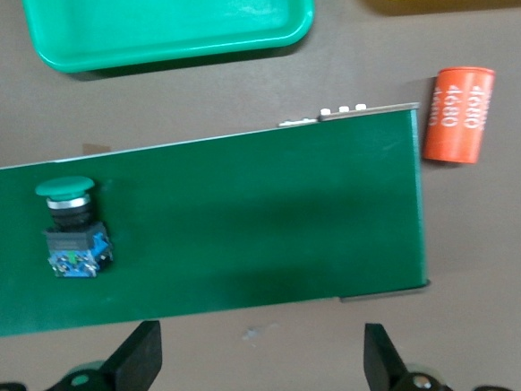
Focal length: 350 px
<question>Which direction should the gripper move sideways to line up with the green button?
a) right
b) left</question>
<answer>b) left</answer>
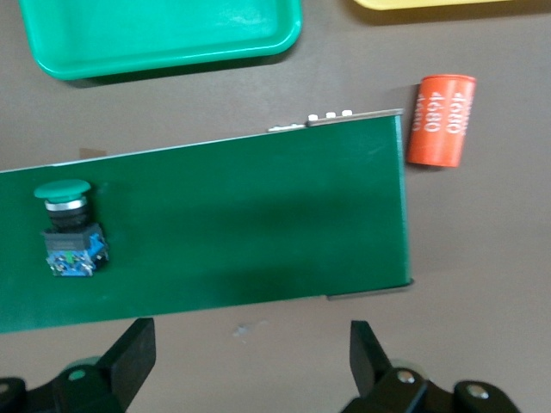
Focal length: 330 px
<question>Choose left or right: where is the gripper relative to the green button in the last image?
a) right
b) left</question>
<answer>a) right</answer>
